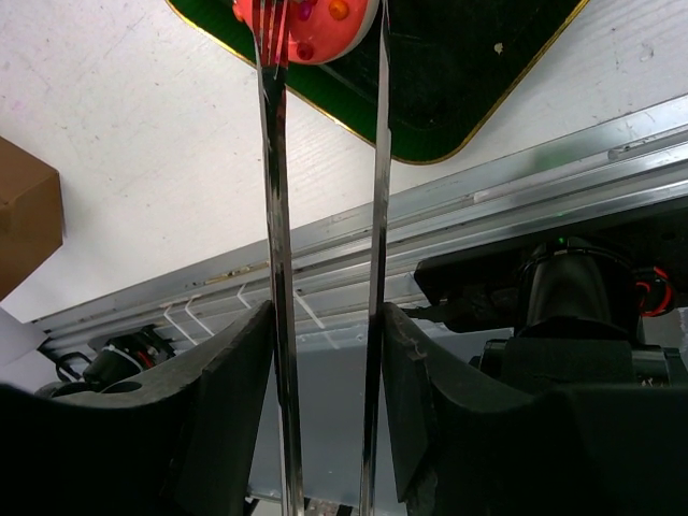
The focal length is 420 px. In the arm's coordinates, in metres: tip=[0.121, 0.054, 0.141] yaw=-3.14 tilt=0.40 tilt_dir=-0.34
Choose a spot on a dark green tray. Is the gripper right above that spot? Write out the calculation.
Dark green tray: pixel (449, 75)
Going straight down, the gripper lands at: (410, 163)
Offset right in the picture ≈ 0.010 m
Offset up in the picture ≈ 0.041 m
Picture right, in the arm's axes = (cos(yaw), sin(yaw)) = (cos(-3.14), sin(-3.14)) = (-1.000, -0.002)
Picture up, in the arm's axes = (-sin(yaw), cos(yaw)) = (0.002, -1.000)
Move = offset right × picture right + offset up × picture up = 0.010 × (-1.000, -0.002) + 0.041 × (0.002, -1.000) = (-0.010, -0.041) m
Goal = tip + move = (0.121, 0.054) + (-0.010, -0.041) = (0.111, 0.013) m
Length of the move = √((-0.010)² + (-0.041)²) = 0.042 m
Lined up (within 0.02 m)? 0.042 ≥ 0.02, so no
